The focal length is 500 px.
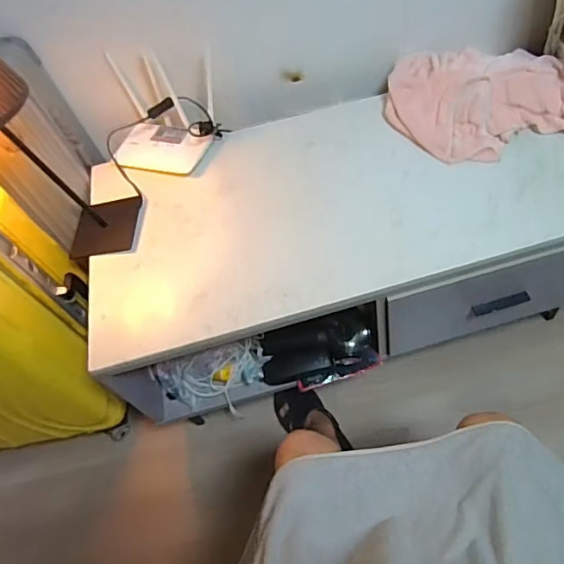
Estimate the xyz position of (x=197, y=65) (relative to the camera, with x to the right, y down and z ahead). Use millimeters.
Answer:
(-170, -452, 1064)

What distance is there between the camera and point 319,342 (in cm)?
106.9

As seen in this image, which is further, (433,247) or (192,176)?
(192,176)

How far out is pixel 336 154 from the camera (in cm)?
105.4

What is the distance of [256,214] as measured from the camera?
3.256ft

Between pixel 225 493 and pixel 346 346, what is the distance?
0.416 m

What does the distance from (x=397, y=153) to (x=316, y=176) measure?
7.00 inches

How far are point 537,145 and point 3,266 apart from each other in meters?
0.995

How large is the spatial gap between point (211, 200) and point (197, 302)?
232mm

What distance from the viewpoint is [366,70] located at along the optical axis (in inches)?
43.47

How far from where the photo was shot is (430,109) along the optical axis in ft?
3.360

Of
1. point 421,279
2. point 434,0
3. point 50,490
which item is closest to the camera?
point 421,279

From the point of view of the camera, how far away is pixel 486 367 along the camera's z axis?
3.946ft

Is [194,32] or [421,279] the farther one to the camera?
[194,32]

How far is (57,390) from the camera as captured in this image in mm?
990

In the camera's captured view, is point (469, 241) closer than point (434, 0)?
Yes

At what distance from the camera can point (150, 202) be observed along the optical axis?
3.478ft

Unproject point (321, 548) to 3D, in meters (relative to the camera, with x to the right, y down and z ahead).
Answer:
(0.049, 0.316, 0.598)

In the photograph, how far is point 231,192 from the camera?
1033 millimetres

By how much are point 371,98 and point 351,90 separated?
4.9cm

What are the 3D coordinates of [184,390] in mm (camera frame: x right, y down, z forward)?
(-197, 226, 1093)

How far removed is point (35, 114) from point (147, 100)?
0.751 feet

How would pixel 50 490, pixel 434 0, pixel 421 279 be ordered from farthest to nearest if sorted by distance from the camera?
1. pixel 50 490
2. pixel 434 0
3. pixel 421 279
